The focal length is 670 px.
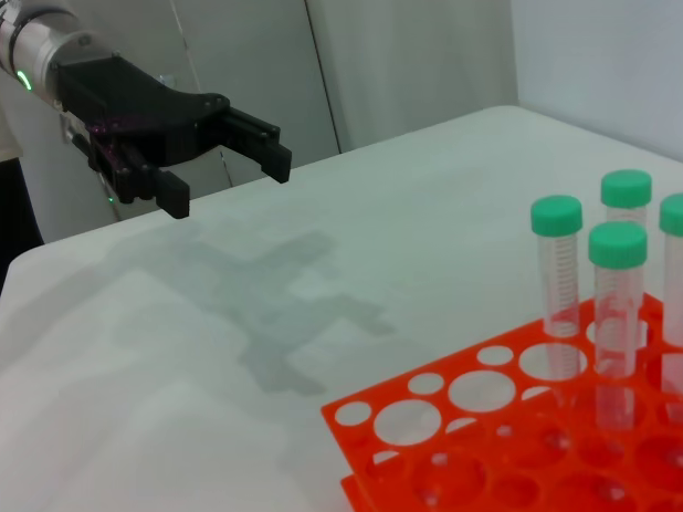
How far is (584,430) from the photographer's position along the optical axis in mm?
281

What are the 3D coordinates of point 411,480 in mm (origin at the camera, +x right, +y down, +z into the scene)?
(29, 91, 273)

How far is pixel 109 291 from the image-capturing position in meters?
0.600

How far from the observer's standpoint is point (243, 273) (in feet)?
1.918

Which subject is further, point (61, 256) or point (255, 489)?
point (61, 256)

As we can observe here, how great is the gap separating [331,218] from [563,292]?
1.209 feet

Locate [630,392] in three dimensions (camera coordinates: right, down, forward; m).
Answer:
(0.128, 0.060, 0.296)

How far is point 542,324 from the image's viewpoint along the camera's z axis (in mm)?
330

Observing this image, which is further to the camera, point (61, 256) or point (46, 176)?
point (46, 176)

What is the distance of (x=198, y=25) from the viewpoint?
1.619 metres

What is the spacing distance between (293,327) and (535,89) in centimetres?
47.8

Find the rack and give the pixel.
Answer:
[430,435]

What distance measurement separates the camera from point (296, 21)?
1671 mm

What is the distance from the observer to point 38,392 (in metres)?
0.481

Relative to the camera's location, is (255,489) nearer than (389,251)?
Yes

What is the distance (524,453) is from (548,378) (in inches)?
2.33

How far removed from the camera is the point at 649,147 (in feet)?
2.141

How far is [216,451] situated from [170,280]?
0.239 metres
